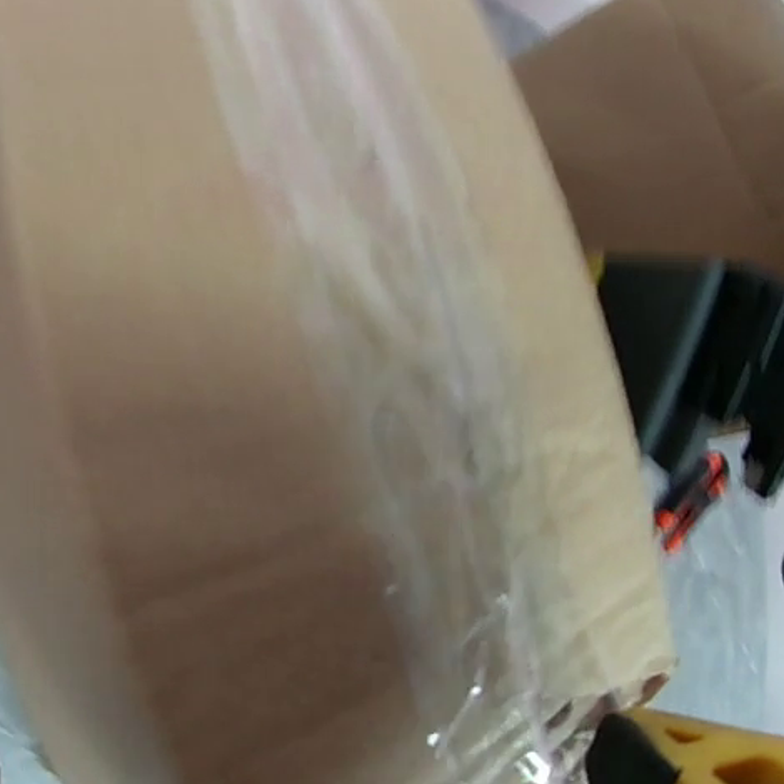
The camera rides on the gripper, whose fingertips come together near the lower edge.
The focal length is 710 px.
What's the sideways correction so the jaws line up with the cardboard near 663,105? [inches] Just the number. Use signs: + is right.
6.6
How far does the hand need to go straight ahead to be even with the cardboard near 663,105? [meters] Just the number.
0.243
